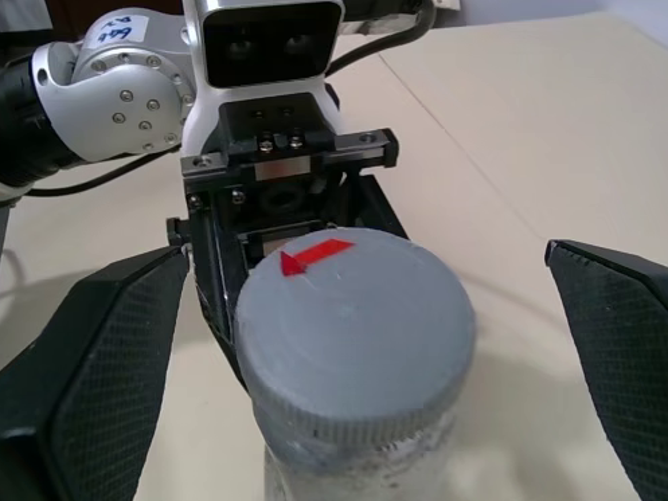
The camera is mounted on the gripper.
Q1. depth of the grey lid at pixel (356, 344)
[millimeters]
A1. 95

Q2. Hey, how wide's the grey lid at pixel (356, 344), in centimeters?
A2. 4.4

